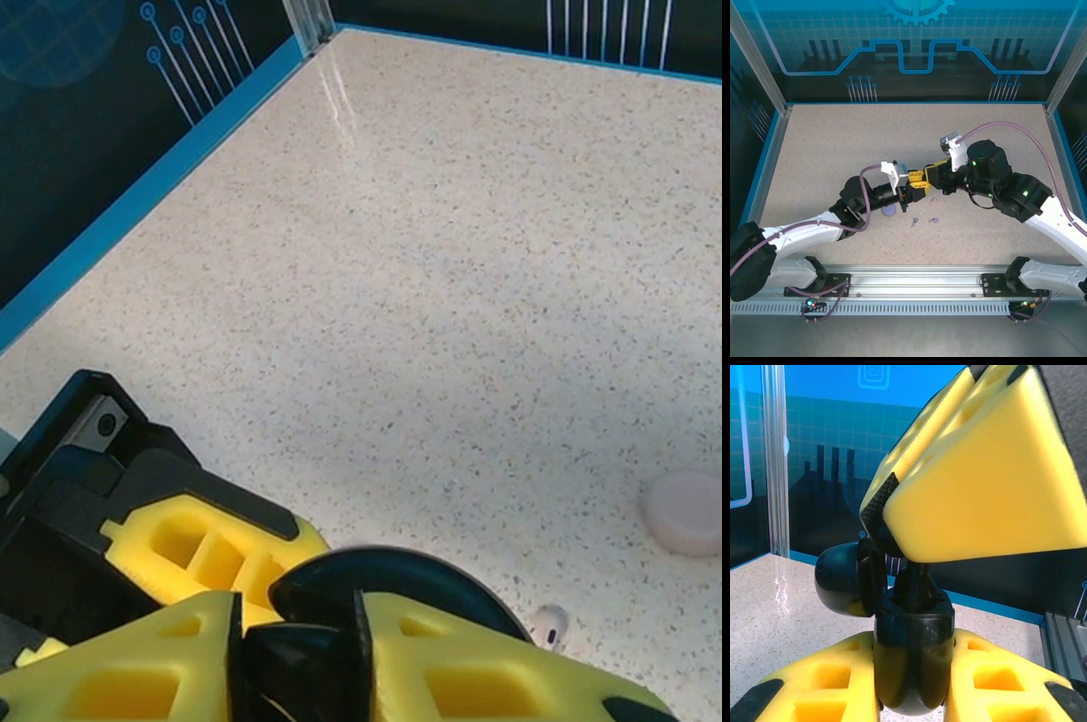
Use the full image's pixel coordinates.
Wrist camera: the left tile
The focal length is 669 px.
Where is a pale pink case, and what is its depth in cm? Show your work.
Position in the image: (696, 514)
Endpoints: (694, 472), (694, 554)
Size in pixels = 554 - 472 = 82 px
True size ≈ 4.7 cm
Depth = focal length × true size / size in pixels = 669 × 4.7 / 82 = 38.3 cm
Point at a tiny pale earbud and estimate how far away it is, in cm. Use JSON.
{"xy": [551, 620], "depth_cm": 37.1}
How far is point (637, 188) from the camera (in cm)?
51.9
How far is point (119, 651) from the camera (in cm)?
7.2
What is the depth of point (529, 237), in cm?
52.9
